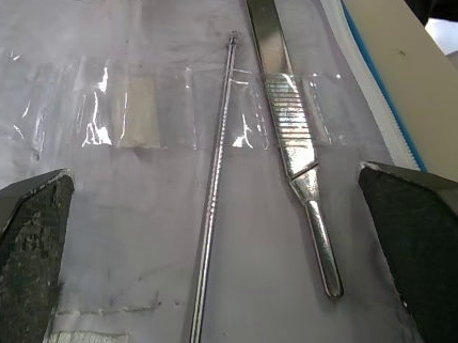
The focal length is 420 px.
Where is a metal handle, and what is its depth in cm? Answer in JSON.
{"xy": [321, 242], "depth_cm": 9.3}
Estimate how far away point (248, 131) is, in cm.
11.4
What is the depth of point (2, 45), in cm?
13.2
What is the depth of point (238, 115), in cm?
11.8
